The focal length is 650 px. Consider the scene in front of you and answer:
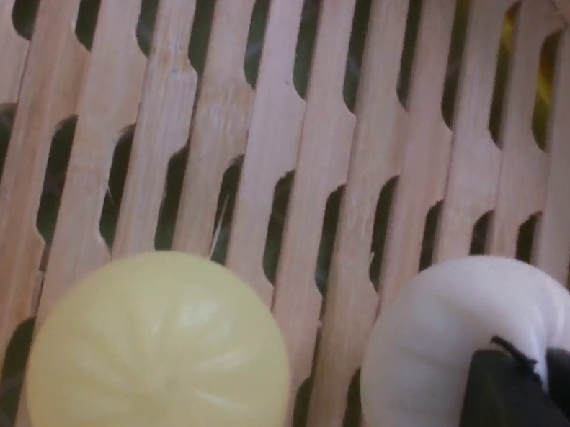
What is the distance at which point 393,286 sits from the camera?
17.1 centimetres

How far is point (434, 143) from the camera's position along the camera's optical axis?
17.8 centimetres

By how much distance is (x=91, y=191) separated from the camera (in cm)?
16.0

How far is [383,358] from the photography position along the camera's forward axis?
0.425ft

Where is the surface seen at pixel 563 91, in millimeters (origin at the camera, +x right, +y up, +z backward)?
(78, 34, -188)

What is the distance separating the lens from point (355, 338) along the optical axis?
16.7cm

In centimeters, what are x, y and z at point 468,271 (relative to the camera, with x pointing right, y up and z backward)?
(3.6, -1.1, -12.7)

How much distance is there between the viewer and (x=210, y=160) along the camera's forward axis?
0.166 m

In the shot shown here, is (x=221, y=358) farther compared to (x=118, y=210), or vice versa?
(x=118, y=210)

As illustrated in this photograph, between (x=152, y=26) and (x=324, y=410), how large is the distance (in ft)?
0.355

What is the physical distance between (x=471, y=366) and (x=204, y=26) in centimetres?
11.0

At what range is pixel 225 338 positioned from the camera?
5.21 inches

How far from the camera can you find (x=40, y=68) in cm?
16.3

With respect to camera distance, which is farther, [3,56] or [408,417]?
[3,56]

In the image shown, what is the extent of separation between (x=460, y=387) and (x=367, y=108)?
3.21 inches

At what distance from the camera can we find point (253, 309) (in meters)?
0.144

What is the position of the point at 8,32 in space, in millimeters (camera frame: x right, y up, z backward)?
(-69, 45, -164)

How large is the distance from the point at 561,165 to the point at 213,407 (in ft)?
0.392

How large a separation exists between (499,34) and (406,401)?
11.3 cm

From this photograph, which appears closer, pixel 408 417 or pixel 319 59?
pixel 408 417
